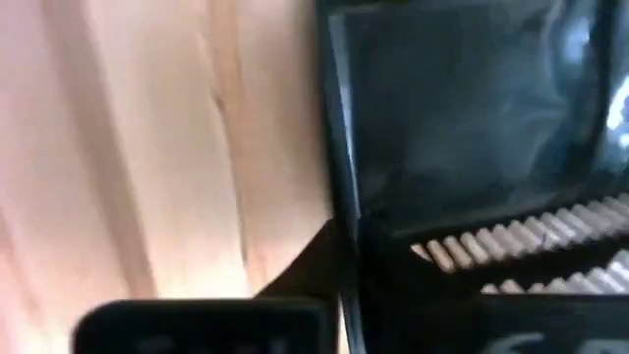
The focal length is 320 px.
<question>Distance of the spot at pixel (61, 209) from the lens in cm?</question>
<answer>11.6</answer>
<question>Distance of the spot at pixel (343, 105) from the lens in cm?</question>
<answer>11.6</answer>
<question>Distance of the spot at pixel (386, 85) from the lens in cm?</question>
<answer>11.6</answer>
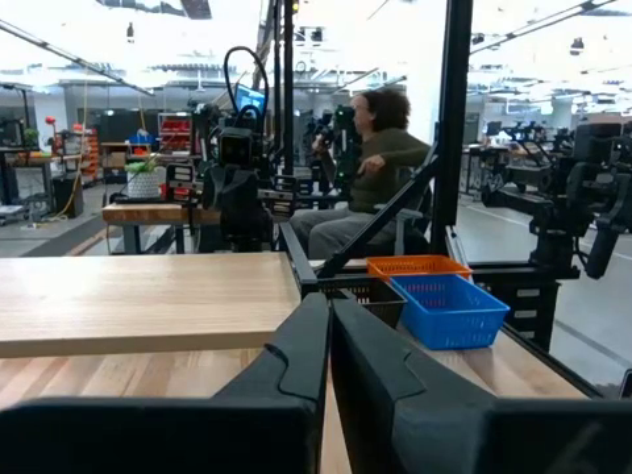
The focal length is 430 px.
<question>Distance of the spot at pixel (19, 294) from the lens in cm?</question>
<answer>31.2</answer>
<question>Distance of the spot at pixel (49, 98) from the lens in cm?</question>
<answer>427.1</answer>
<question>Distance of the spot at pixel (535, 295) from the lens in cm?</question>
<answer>83.0</answer>
